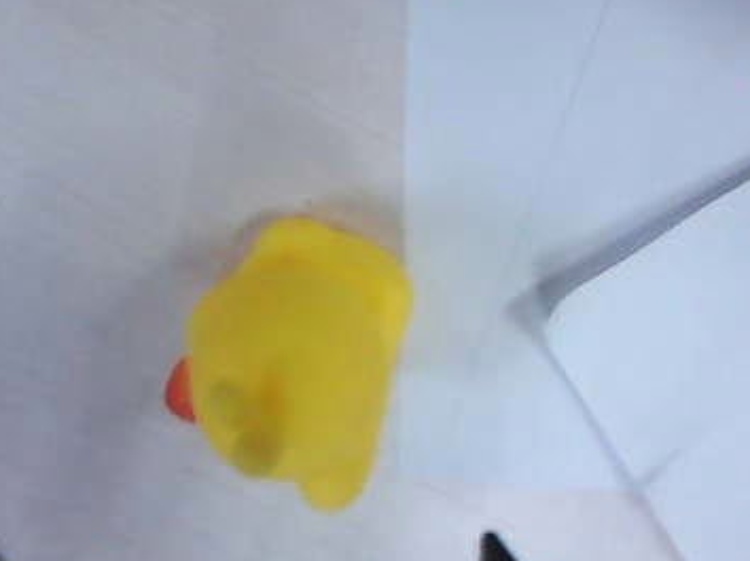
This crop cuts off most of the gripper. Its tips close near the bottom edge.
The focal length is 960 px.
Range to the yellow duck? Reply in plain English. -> The scene depth at the yellow duck is 6.1 inches.
